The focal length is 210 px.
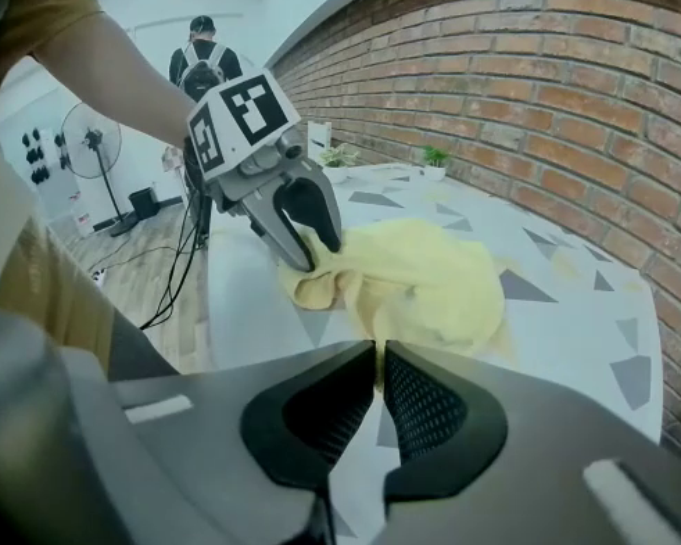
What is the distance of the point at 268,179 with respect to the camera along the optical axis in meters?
0.192

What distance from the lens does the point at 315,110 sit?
1151mm

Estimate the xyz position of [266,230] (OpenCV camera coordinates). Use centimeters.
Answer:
(-7.1, -3.8, 19.7)

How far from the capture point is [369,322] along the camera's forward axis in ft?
0.611

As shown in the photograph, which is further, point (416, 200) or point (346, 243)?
point (416, 200)

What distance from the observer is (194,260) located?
144.2 centimetres

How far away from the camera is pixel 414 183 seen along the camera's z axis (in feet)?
1.593

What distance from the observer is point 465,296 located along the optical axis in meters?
0.192

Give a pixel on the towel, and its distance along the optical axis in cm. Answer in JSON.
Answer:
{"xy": [416, 283], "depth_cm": 21.0}

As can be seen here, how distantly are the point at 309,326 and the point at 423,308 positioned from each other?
0.356 ft

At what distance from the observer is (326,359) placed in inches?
3.63

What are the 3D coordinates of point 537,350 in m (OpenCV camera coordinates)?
(0.180, 0.083, 0.141)

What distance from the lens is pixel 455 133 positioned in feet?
1.440

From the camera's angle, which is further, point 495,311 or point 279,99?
point 495,311

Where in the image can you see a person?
(203, 61)

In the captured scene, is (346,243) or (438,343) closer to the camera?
(438,343)

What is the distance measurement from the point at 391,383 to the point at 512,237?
344mm

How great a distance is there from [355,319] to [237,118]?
0.199m

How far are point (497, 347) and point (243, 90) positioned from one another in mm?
315
